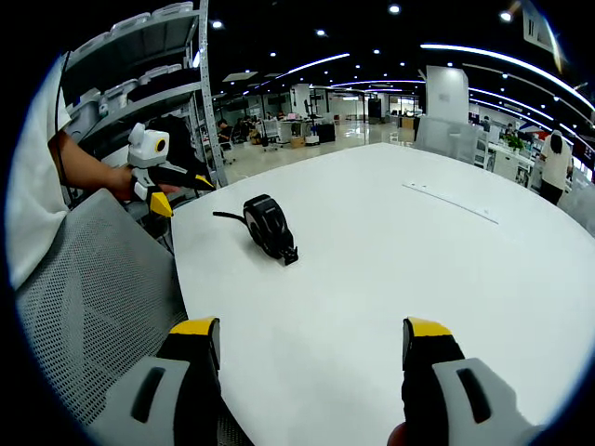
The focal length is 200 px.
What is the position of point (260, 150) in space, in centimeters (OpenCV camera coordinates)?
(-116.5, -200.3, 473.1)

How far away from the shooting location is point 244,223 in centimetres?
41.3

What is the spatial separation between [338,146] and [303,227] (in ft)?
15.03

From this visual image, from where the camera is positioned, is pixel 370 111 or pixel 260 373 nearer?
pixel 260 373

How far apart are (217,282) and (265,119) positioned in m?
6.39

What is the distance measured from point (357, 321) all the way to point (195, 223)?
43.0cm

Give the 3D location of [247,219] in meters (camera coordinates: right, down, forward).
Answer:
(-0.098, -0.015, 0.324)

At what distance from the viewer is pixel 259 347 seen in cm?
18.5

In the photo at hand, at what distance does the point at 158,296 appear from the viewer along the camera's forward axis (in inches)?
8.84

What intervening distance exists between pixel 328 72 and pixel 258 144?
3.51 meters

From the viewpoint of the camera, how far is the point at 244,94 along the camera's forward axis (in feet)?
17.27

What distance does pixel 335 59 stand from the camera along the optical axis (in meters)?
4.16

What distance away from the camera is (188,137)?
34.61 inches

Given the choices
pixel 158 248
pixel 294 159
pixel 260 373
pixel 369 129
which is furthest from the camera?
pixel 369 129

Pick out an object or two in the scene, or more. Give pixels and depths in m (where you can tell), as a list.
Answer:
- grey mesh chair (102, 289)
- tape measure (268, 225): 0.285 m

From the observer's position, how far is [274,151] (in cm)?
452.6

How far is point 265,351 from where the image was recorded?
18.0 cm

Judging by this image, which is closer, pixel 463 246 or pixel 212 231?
pixel 463 246
